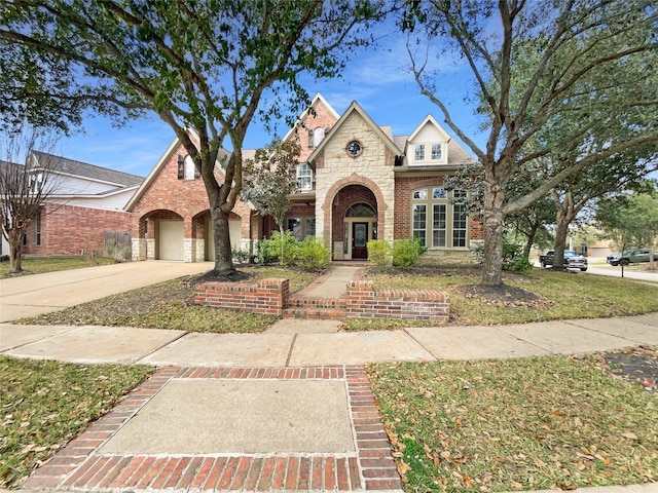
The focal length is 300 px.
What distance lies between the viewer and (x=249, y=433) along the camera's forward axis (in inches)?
96.0

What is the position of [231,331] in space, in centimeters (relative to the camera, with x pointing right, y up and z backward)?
(-165, -144, -506)

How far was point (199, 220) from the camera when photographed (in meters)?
17.0

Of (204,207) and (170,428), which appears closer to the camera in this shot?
(170,428)

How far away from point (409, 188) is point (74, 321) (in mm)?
12751

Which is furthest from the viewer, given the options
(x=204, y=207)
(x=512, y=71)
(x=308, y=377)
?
(x=204, y=207)

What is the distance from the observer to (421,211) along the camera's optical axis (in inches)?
558

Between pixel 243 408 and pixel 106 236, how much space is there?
20.9m

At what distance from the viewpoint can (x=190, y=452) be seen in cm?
223

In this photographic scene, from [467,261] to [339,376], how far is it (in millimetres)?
12013

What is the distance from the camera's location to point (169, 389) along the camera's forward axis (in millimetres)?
3137

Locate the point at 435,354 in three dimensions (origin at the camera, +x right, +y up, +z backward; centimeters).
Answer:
(144, -147, -404)

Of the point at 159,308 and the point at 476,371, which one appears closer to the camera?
the point at 476,371

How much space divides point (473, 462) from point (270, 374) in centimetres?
216

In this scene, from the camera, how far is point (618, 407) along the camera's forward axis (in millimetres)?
2844

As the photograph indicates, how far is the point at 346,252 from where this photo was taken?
54.5ft

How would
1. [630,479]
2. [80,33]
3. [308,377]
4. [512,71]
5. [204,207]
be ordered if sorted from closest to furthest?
[630,479], [308,377], [80,33], [512,71], [204,207]

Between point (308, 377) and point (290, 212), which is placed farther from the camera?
point (290, 212)

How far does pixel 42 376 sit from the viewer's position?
3.37m

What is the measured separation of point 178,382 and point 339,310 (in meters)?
3.18

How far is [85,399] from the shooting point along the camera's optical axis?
9.64 ft

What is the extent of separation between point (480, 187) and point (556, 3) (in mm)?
6091

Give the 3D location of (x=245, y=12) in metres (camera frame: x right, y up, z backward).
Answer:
(-1.69, 4.72, -6.02)
